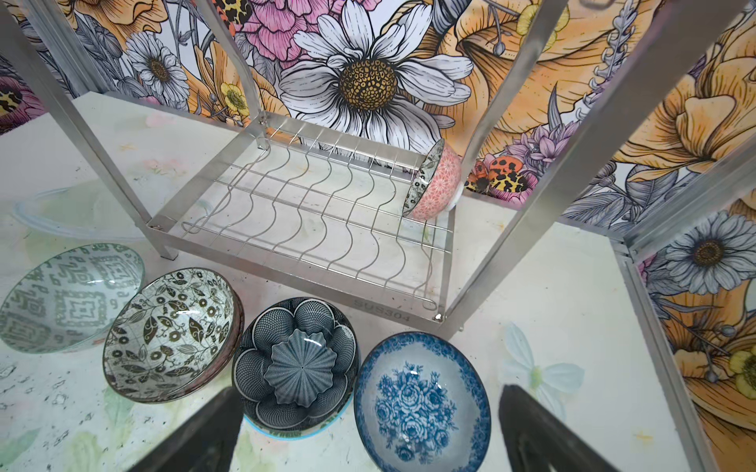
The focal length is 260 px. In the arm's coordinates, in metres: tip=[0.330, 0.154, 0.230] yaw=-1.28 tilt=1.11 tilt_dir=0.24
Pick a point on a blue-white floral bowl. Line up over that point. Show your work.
Blue-white floral bowl: at (421, 400)
Where the gripper would land: (347, 440)
Error right in the image ≈ 0.075 m
Error up in the image ≈ 0.031 m
Image right, in the arm's axes = (cos(yaw), sin(yaw)) = (cos(-1.28), sin(-1.28)) = (0.287, -0.958)
Image up, in the arm's axes = (-sin(yaw), cos(yaw)) = (0.958, 0.287)
Move = error right × image right + error up × image up = 0.075 × (0.287, -0.958) + 0.031 × (0.958, 0.287) = (0.051, -0.063) m
Goal = tip + move = (0.330, 0.154) + (0.051, -0.063) = (0.381, 0.091) m
Distance to move = √(0.051² + (-0.063)²) = 0.081 m
Lined up before moving (within 0.02 m)? 0.081 ≥ 0.02, so no
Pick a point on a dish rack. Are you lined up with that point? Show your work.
Dish rack: at (305, 187)
Where the gripper would land: (347, 440)
Error right in the image ≈ -0.090 m
Error up in the image ≈ 0.349 m
Image right, in the arm's axes = (cos(yaw), sin(yaw)) = (cos(-1.28), sin(-1.28)) = (0.287, -0.958)
Image up, in the arm's axes = (-sin(yaw), cos(yaw)) = (0.958, 0.287)
Move = error right × image right + error up × image up = -0.090 × (0.287, -0.958) + 0.349 × (0.958, 0.287) = (0.309, 0.186) m
Goal = tip + move = (0.330, 0.154) + (0.309, 0.186) = (0.639, 0.340) m
Distance to move = √(0.309² + 0.186²) = 0.361 m
Lined up (within 0.02 m)? 0.361 ≥ 0.02, so no
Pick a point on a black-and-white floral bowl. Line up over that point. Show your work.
Black-and-white floral bowl: at (297, 353)
Where the gripper would land: (347, 440)
Error right in the image ≈ -0.059 m
Error up in the image ≈ 0.075 m
Image right, in the arm's axes = (cos(yaw), sin(yaw)) = (cos(-1.28), sin(-1.28)) = (0.287, -0.958)
Image up, in the arm's axes = (-sin(yaw), cos(yaw)) = (0.958, 0.287)
Move = error right × image right + error up × image up = -0.059 × (0.287, -0.958) + 0.075 × (0.958, 0.287) = (0.055, 0.078) m
Goal = tip + move = (0.330, 0.154) + (0.055, 0.078) = (0.385, 0.232) m
Distance to move = √(0.055² + 0.078²) = 0.095 m
Lined up before moving (within 0.02 m)? 0.095 ≥ 0.02, so no
